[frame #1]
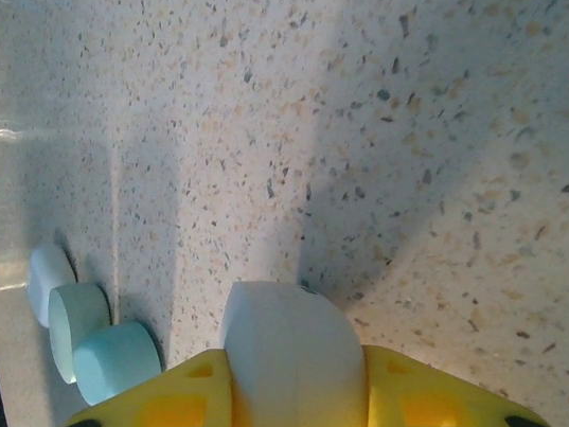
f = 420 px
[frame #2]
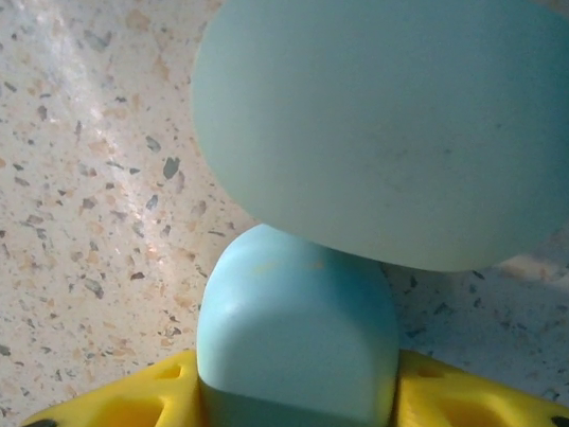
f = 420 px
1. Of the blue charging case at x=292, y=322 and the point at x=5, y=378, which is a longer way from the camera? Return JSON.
{"estimate": "point at x=5, y=378"}
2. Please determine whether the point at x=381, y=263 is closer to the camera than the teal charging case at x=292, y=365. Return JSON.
{"estimate": false}
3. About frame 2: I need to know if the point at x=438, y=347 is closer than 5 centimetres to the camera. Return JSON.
{"estimate": false}
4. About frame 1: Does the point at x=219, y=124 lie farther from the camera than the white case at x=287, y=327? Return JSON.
{"estimate": true}
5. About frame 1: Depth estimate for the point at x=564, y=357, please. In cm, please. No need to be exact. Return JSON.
{"estimate_cm": 8}
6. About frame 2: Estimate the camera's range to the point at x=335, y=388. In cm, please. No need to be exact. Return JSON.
{"estimate_cm": 7}
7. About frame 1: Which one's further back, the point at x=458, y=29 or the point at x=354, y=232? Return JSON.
{"estimate": "point at x=354, y=232"}
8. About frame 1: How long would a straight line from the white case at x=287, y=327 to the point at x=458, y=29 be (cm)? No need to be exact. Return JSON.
{"estimate_cm": 7}
